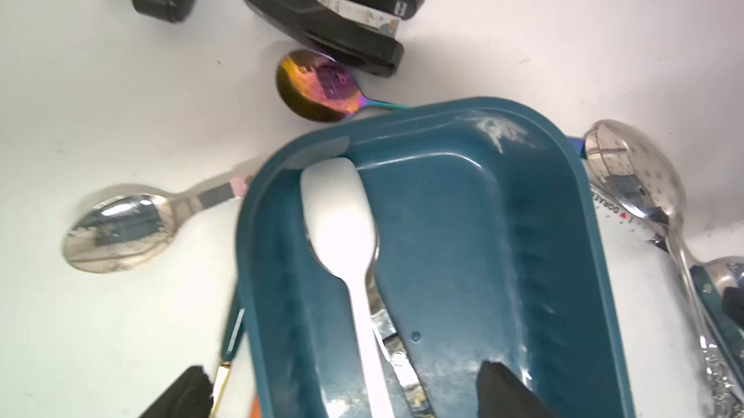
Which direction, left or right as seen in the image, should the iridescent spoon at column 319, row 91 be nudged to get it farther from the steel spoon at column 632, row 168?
Left.
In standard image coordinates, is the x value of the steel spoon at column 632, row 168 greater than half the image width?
Yes.
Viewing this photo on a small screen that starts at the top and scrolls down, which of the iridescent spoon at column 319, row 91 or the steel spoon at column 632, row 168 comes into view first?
The iridescent spoon.
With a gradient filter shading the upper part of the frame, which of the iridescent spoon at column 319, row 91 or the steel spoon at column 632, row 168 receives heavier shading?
The iridescent spoon.
